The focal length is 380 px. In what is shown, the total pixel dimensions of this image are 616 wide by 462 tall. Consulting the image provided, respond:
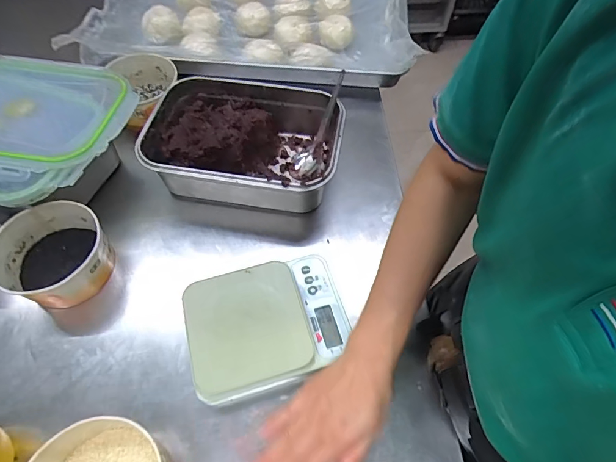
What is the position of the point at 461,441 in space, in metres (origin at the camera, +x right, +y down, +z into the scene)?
(0.164, 0.226, 0.409)

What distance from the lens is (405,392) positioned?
0.448 meters

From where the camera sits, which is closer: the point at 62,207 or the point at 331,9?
the point at 62,207

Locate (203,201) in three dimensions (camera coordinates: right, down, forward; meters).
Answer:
(-0.165, -0.047, 0.604)

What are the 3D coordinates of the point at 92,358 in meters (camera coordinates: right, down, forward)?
(-0.269, 0.159, 0.476)

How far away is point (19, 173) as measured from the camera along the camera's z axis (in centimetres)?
48.9

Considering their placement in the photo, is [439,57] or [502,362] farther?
[439,57]

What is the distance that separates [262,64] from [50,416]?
0.637m

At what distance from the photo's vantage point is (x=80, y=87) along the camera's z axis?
59.6 cm

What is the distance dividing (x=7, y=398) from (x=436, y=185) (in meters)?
0.549

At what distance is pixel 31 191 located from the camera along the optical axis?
48.7cm

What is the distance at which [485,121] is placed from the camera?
0.297 meters

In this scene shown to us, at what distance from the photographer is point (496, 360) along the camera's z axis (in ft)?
0.883

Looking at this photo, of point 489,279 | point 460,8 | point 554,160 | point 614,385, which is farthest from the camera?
point 460,8

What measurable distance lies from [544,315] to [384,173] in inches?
17.12

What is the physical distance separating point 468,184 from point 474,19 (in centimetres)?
235.4

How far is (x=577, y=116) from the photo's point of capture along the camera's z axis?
0.635 feet

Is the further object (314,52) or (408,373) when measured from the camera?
(314,52)

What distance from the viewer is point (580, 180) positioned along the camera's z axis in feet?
0.611

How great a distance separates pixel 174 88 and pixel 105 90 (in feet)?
0.332

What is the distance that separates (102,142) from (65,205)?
0.338 ft

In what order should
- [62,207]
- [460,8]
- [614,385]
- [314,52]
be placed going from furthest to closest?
[460,8]
[314,52]
[62,207]
[614,385]

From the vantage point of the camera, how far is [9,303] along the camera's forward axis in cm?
51.3
